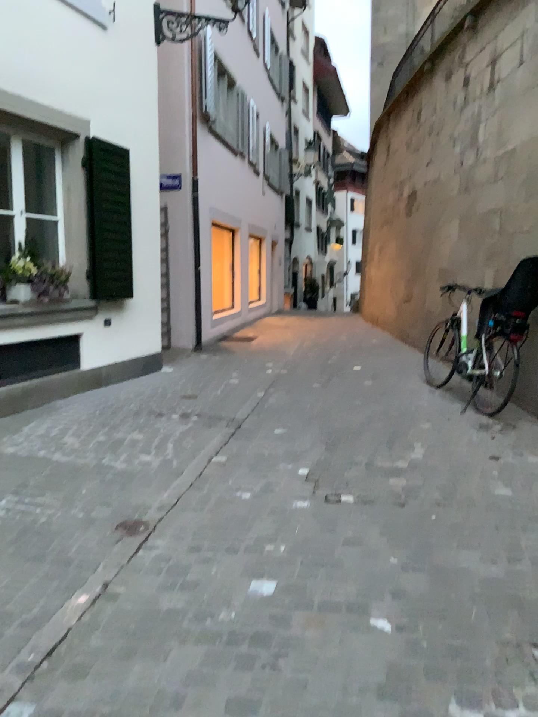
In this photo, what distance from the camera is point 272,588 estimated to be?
244 centimetres

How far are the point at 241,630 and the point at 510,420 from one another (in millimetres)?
3460

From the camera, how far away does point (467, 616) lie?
221cm

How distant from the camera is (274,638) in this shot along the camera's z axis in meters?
2.10

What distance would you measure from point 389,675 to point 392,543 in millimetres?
948

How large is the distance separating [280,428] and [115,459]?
143 cm

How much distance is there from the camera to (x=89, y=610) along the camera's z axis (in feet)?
7.57

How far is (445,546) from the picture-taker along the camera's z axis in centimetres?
278

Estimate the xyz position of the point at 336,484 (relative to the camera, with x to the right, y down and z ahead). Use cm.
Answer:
(42, 82, 362)

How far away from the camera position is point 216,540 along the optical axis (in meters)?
2.89

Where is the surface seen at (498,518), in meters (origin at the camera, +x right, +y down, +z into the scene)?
(1.20, 0.87, 3.08)

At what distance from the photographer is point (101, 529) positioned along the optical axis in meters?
3.00

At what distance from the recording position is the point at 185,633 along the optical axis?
7.05ft

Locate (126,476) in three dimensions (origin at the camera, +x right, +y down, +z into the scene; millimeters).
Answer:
(-889, 787, 3725)

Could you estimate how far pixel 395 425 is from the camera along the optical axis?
4.89 meters

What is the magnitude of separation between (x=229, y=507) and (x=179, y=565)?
2.23ft

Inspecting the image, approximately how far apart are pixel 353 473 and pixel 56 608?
204 centimetres
